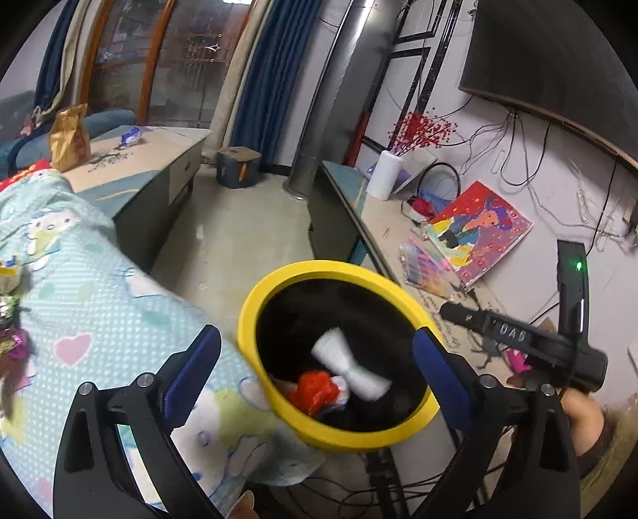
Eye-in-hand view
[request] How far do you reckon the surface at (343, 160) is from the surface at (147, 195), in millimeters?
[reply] 1469
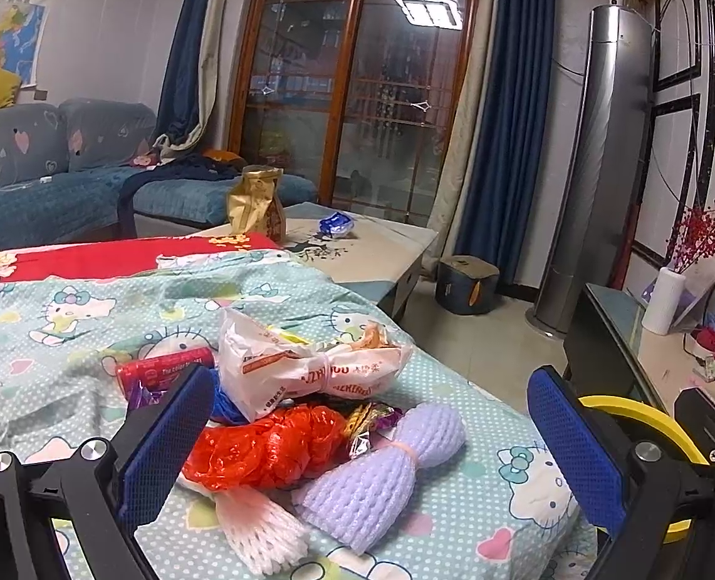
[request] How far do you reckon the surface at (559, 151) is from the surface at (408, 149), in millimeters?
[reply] 1009
